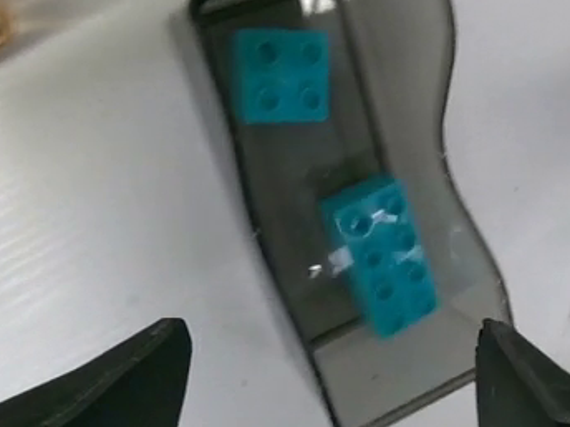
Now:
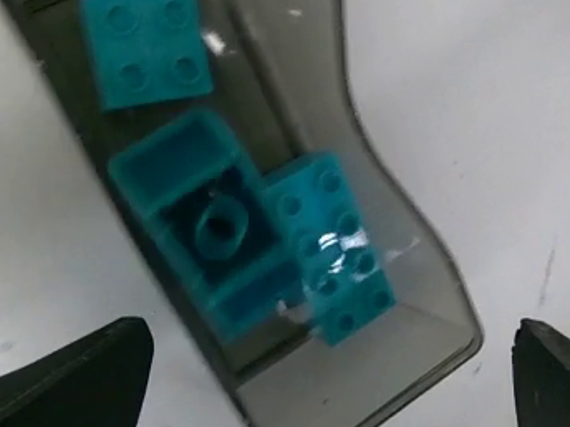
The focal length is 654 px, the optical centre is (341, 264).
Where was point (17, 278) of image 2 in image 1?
[148, 248]
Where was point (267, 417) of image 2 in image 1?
[326, 385]
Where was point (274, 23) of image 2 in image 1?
[383, 58]
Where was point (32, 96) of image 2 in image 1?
[181, 102]
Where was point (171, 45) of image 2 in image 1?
[302, 79]
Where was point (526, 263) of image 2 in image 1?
[563, 282]
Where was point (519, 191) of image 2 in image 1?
[567, 219]
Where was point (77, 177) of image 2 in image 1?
[206, 171]
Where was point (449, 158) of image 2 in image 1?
[512, 184]
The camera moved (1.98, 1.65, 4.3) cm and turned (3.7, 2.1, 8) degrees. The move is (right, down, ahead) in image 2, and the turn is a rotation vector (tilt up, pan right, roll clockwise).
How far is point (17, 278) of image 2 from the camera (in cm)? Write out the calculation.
Same point in image 1: (148, 248)
Lens distortion: small
Without the rotation = (148, 248) rotated by (-3.7, -2.1, -8) degrees = (124, 319)
Parallax in x = 124 - 17 = 107 px
Pixels from centre = 124 - 341 = -217 px
Depth = (focal length · move right - pixels from centre · move ahead) / parallax = (654 · 1.98 - (-217) · 4.3) / 107 = (1294.92 - (-933.1)) / 107 = 2228.02 / 107 = 20.8 cm
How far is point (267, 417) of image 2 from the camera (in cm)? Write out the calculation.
Same point in image 1: (326, 385)
Lens distortion: small
Without the rotation = (326, 385) rotated by (-3.7, -2.1, -8) degrees = (322, 432)
Parallax in x = 322 - 267 = 55 px
Pixels from centre = 322 - 341 = -19 px
Depth = (focal length · move right - pixels from centre · move ahead) / parallax = (654 · 1.98 - (-19) · 4.3) / 55 = (1294.92 - (-81.7)) / 55 = 1376.62 / 55 = 25.0 cm
